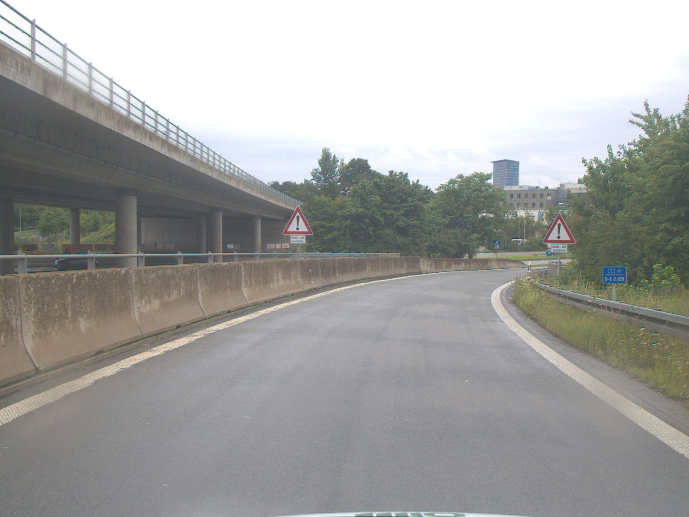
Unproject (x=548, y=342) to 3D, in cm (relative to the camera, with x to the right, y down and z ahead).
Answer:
(355, 140, 1197)

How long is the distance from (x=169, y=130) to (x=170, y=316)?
29462mm

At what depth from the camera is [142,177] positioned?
42.2 m

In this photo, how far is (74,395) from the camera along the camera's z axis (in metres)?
7.33

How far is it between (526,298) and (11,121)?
57.9 ft

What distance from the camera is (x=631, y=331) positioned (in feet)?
36.0

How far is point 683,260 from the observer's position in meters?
21.0

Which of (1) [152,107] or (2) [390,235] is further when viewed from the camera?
(2) [390,235]

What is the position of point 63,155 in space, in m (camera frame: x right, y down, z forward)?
(-11.79, -4.11, 29.71)

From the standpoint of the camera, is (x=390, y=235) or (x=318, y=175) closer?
(x=390, y=235)

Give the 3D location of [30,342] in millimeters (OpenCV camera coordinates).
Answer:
(-3353, 857, 7583)

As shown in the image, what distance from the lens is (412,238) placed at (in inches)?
1928

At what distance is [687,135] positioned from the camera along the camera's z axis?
22127mm

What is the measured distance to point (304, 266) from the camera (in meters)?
22.9

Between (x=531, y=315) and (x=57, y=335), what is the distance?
12465 mm

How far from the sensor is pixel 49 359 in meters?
7.73

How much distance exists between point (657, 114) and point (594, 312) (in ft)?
64.3

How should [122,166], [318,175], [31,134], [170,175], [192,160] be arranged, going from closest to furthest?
1. [31,134]
2. [122,166]
3. [192,160]
4. [170,175]
5. [318,175]

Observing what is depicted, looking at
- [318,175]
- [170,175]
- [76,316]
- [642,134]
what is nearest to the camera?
[76,316]

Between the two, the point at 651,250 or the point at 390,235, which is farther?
the point at 390,235

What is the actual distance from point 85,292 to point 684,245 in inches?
716

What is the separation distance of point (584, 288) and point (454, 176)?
193ft

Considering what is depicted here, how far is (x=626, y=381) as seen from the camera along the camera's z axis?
830 cm
